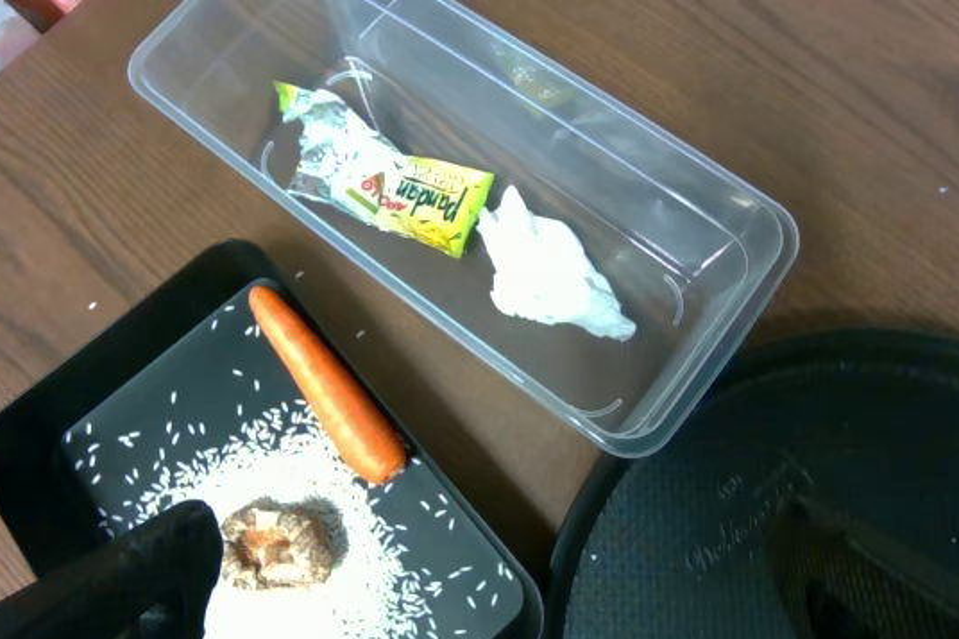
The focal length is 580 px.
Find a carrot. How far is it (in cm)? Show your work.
Location: (353, 421)
Edges: (306, 395), (344, 368)
Size in pixels = sqrt((344 - 306)^2 + (395 - 368)^2) = 47 px
Actual size ≈ 2.5 cm
Depth = focal length * actual size / size in pixels = 580 * 2.5 / 47 = 30.9 cm
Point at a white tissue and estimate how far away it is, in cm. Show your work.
Location: (551, 289)
Edges: (501, 311), (584, 251)
Size in pixels = sqrt((584 - 501)^2 + (311 - 251)^2) = 102 px
Actual size ≈ 5.7 cm
Depth = focal length * actual size / size in pixels = 580 * 5.7 / 102 = 32.4 cm
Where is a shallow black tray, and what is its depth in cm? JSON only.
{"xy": [47, 500], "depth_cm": 32.4}
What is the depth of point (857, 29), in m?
0.383
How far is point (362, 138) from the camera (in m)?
0.352
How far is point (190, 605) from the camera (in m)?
0.087
